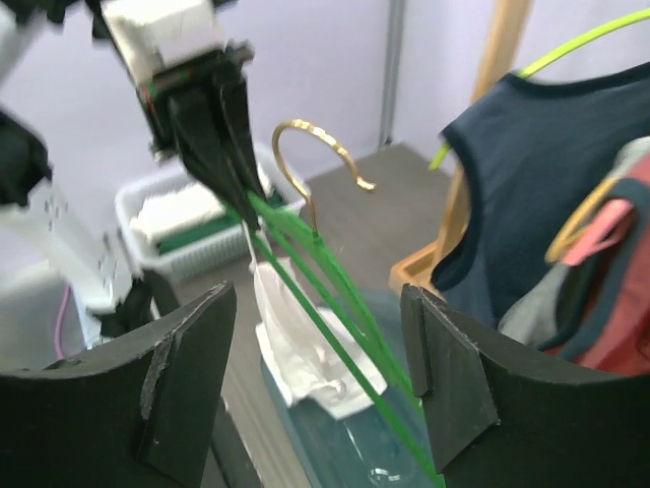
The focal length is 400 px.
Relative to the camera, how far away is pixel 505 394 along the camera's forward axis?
0.066 metres

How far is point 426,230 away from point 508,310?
0.284m

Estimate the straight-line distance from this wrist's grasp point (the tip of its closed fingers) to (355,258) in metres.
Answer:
0.662

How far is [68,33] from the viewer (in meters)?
0.622

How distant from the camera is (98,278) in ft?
1.730

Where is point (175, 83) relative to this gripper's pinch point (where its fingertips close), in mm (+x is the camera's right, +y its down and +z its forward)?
(-89, -115, 90)

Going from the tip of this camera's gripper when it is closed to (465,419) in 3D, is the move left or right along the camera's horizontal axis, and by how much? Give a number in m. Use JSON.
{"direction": "right", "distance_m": 0.033}

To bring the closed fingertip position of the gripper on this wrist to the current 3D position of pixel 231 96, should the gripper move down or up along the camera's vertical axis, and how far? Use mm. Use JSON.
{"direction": "up", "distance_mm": 115}

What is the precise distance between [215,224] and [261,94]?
311mm

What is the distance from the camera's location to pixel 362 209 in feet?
2.978

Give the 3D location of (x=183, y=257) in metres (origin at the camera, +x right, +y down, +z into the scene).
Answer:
(-0.256, 0.025, 0.710)

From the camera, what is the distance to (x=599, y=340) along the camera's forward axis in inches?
14.35

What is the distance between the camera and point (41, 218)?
44.3 cm

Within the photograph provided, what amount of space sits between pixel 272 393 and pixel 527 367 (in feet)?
1.928

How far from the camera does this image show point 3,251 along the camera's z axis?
76.0 centimetres

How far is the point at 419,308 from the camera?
127 mm

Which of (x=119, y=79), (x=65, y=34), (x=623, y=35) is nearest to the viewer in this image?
(x=623, y=35)

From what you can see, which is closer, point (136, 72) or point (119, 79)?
point (136, 72)

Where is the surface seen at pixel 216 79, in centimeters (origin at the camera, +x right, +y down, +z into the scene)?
(-6.9, -10.3, 24.8)

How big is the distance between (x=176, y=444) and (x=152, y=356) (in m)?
0.027

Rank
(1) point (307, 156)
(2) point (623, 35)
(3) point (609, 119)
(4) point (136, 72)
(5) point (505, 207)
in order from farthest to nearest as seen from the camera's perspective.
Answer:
1. (1) point (307, 156)
2. (2) point (623, 35)
3. (5) point (505, 207)
4. (3) point (609, 119)
5. (4) point (136, 72)

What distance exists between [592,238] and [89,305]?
599 mm

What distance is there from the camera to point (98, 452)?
0.211ft

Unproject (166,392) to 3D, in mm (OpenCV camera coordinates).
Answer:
(-34, 32, 85)

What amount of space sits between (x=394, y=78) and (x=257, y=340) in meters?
0.734

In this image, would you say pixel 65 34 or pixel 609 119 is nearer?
pixel 609 119

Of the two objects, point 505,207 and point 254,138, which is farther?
point 254,138
